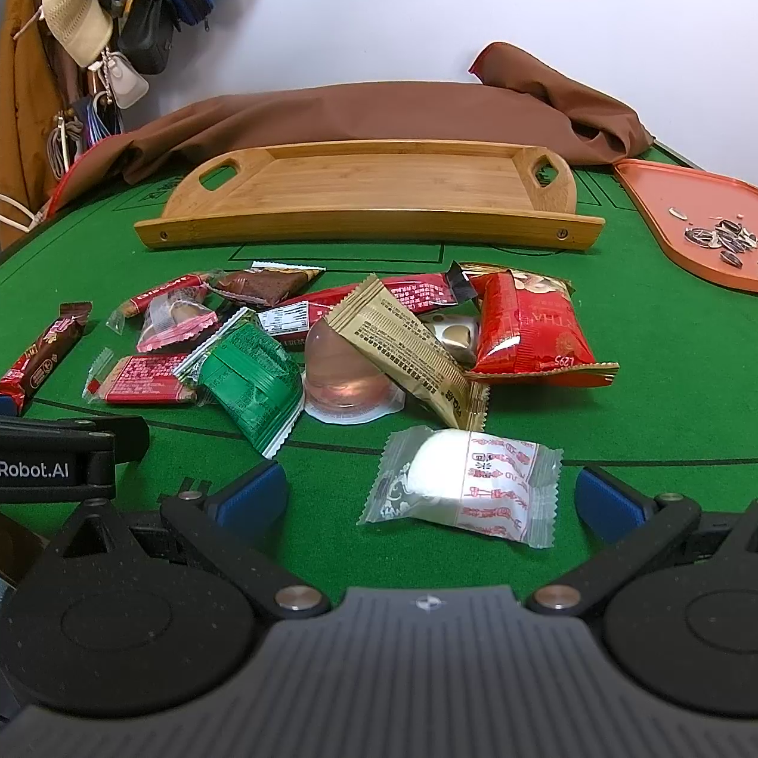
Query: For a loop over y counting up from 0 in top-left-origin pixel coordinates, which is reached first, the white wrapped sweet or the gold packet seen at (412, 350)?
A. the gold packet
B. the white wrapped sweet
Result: A. the gold packet
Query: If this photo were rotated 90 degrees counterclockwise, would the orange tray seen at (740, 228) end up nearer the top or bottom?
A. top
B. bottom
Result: A. top
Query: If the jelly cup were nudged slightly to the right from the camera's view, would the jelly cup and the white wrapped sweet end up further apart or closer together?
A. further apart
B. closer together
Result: B. closer together
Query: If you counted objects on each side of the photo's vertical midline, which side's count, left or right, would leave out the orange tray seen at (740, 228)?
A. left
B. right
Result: A. left
